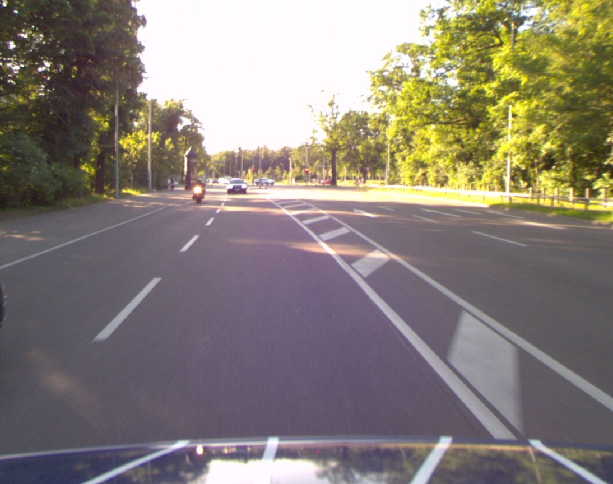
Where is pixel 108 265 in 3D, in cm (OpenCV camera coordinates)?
(-395, 43, 998)

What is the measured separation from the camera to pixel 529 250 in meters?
11.1

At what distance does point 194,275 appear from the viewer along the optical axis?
29.0 feet

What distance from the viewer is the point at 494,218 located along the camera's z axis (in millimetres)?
18975

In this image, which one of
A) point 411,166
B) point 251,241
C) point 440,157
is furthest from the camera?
point 411,166

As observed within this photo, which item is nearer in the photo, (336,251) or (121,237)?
(336,251)

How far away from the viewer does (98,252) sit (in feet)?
38.1

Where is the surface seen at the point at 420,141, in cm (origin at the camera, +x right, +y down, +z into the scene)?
(1252, -1137, 5691)

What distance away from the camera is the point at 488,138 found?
1560 inches

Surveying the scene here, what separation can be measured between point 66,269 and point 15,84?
599 inches

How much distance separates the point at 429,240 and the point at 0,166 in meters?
22.3

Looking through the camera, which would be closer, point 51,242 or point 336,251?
point 336,251

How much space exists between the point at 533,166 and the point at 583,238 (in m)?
29.7

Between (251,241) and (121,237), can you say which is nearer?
(251,241)

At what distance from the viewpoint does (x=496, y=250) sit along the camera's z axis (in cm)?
1112

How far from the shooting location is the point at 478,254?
10.7 m

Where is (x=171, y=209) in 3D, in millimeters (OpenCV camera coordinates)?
(-7167, -1770, 26282)

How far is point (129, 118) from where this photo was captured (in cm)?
3857

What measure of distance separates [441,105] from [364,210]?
23309 millimetres

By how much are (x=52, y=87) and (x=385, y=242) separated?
66.4ft

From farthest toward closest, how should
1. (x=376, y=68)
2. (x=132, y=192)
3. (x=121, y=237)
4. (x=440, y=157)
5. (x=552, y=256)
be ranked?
(x=376, y=68)
(x=440, y=157)
(x=132, y=192)
(x=121, y=237)
(x=552, y=256)

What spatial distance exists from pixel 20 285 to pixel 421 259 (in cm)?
711

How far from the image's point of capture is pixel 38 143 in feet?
76.0
